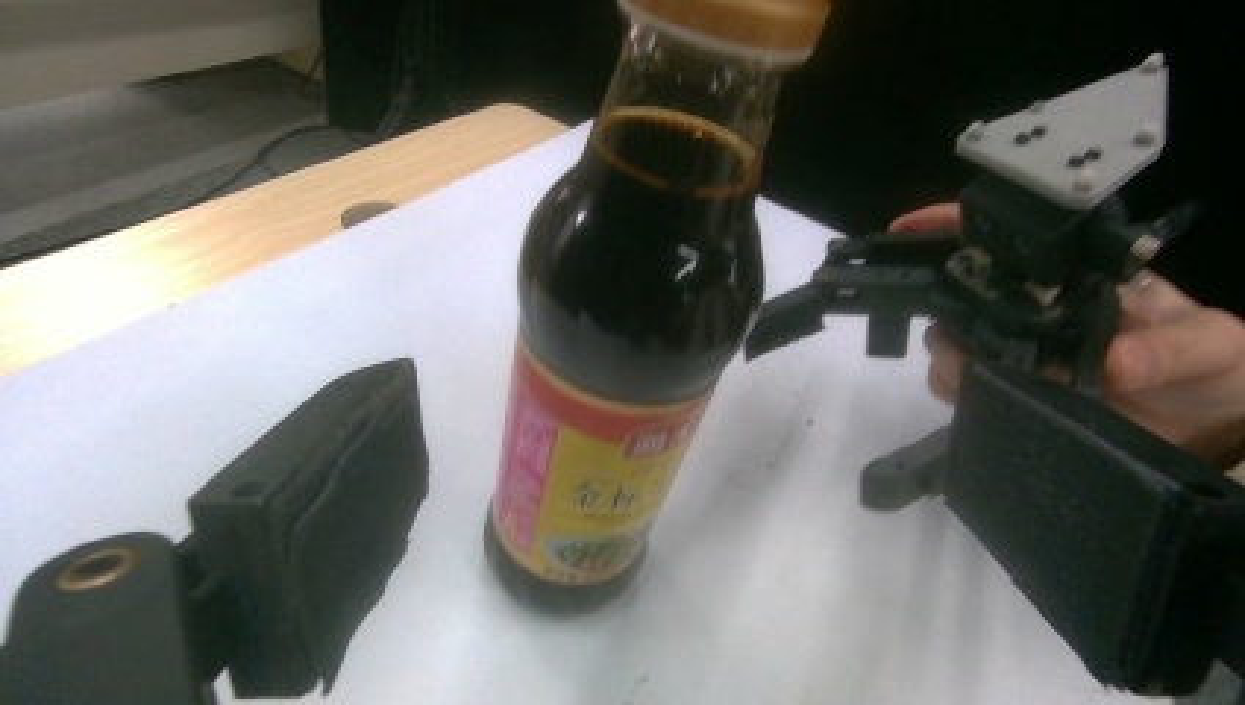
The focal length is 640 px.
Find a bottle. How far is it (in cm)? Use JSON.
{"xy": [641, 274], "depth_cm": 14.4}
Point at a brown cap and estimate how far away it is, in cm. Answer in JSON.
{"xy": [750, 30], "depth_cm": 11.3}
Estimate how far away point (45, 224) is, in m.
1.317
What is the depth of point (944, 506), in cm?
34.1
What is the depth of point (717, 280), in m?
0.148
